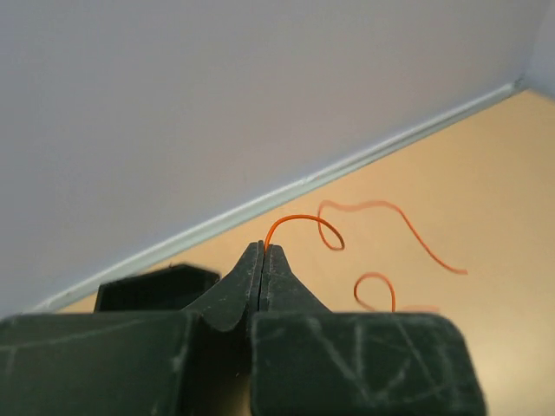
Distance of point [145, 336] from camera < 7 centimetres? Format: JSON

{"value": true}

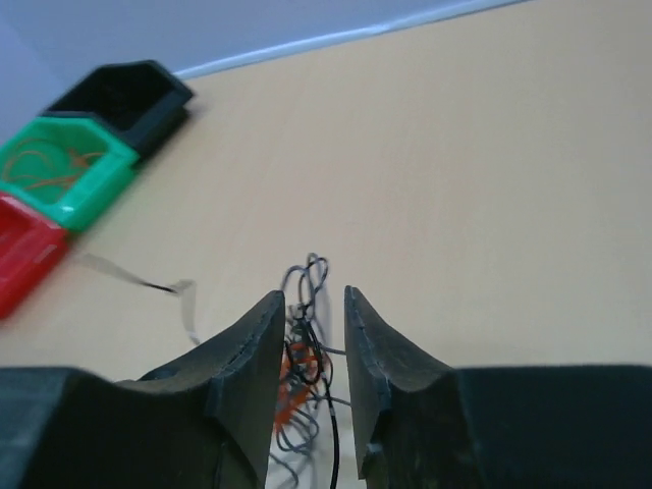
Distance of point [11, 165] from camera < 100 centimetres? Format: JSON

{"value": true}

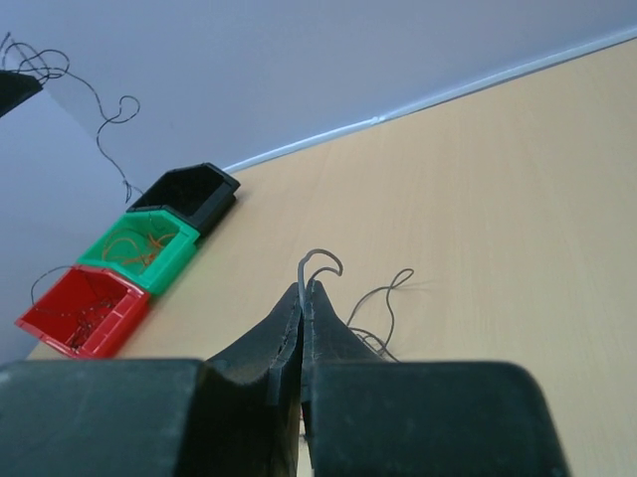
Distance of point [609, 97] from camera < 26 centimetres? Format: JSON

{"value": false}

